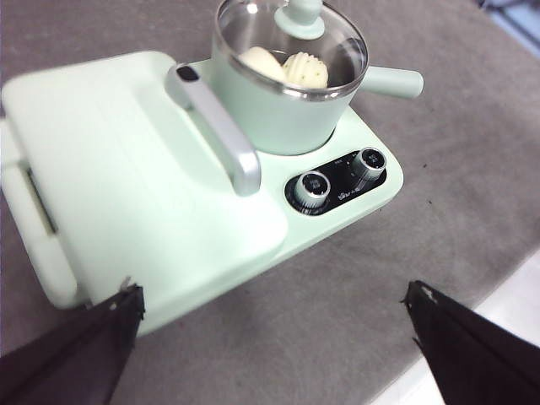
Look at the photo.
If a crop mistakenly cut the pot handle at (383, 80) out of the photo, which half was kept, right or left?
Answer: Left.
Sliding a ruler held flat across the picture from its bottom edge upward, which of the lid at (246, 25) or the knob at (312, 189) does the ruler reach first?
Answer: The knob.
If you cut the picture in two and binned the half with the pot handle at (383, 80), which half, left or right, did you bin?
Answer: Right.
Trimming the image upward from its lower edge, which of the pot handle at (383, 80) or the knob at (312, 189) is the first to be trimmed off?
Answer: The knob.
